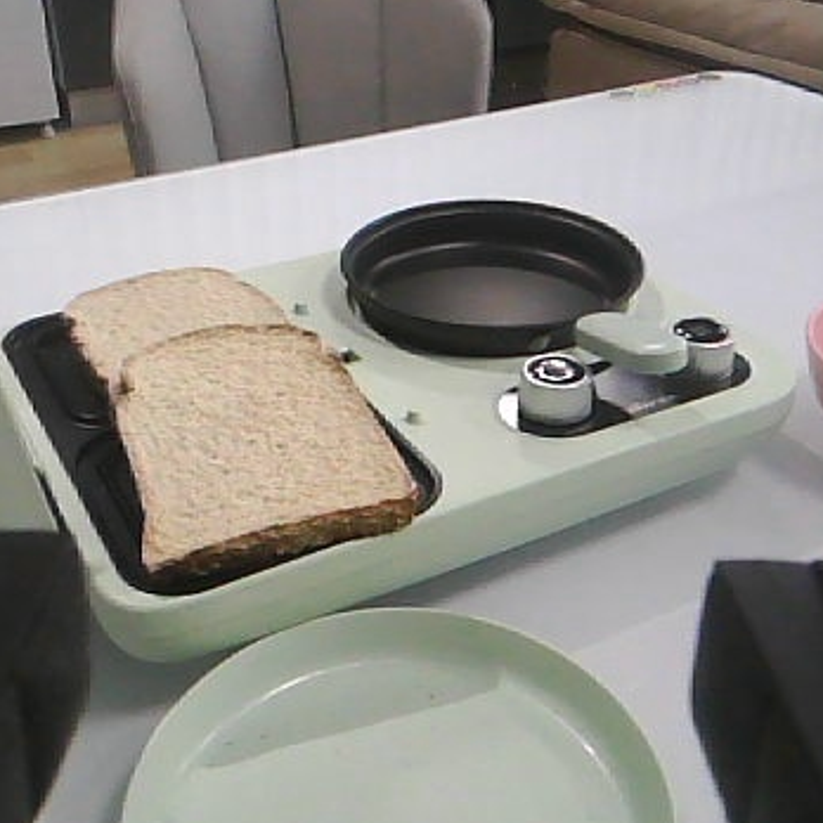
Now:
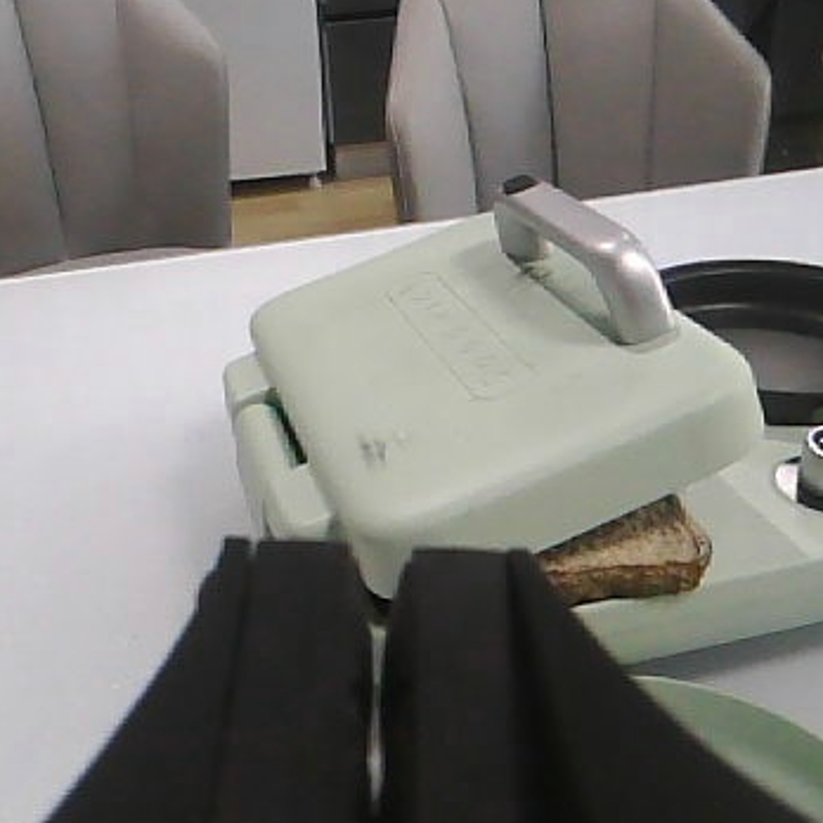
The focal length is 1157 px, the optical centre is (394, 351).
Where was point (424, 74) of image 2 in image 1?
[149, 19]
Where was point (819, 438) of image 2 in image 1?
[534, 368]
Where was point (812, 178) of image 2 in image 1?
[530, 115]
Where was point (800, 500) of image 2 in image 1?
[520, 426]
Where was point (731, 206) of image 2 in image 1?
[457, 145]
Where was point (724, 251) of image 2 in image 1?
[452, 190]
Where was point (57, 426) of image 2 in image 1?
out of view
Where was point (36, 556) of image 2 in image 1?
out of view
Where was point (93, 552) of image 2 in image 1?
out of view
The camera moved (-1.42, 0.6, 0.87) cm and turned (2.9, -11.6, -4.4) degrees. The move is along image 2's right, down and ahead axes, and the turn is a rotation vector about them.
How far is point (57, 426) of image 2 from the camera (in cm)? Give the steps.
In image 1: out of view, so can't triangulate
Depth ~ 69.3 cm
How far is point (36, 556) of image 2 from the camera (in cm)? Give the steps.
In image 1: out of view, so can't triangulate
Depth ~ 57.2 cm
